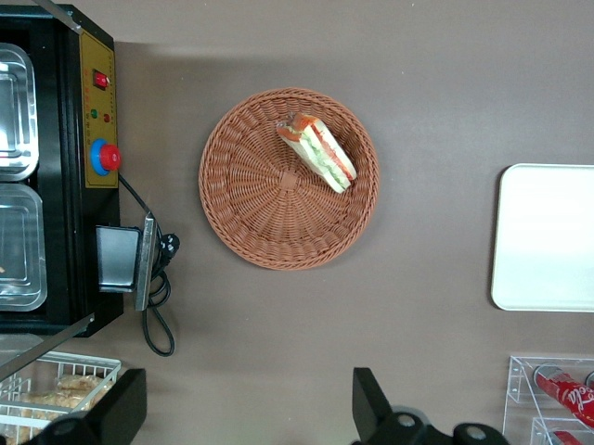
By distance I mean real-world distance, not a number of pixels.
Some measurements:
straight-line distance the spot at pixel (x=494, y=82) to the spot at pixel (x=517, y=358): 502 mm
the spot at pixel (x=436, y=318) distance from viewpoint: 660 mm
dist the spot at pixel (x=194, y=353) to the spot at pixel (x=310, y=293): 245 mm
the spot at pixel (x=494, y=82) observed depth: 618 mm
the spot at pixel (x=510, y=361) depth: 667 mm
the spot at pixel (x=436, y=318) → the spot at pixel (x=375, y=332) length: 115 mm
